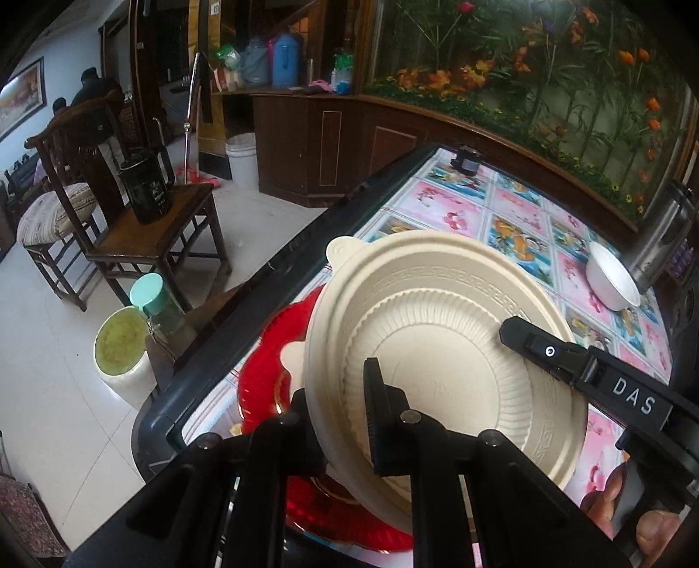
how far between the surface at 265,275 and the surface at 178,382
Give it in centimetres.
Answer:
~14.1 cm
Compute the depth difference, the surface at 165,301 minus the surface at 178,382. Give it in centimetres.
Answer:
~14.7 cm
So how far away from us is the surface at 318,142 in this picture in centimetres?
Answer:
~129.5 cm
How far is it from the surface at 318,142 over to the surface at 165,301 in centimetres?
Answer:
~128.5 cm
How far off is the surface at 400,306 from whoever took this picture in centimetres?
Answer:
~14.9 cm
